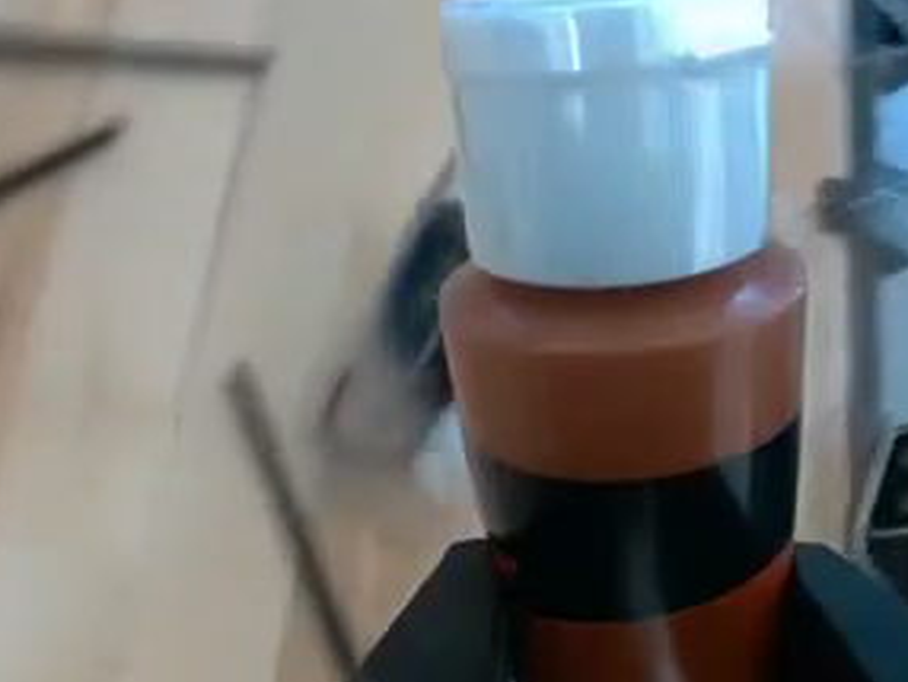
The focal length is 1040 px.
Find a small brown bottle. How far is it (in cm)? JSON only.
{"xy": [622, 304], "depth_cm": 8.3}
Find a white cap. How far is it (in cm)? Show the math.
Location: (610, 65)
Endpoints: (459, 142), (767, 120)
Apparent size = √((767 − 459)² + (142 − 120)²) = 309 px
Physical size ≈ 2.5 cm
Depth = focal length × physical size / apparent size = 1040 × 2.5 / 309 = 8.4 cm
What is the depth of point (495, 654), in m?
0.079
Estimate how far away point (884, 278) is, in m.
0.484
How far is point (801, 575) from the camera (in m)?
0.094
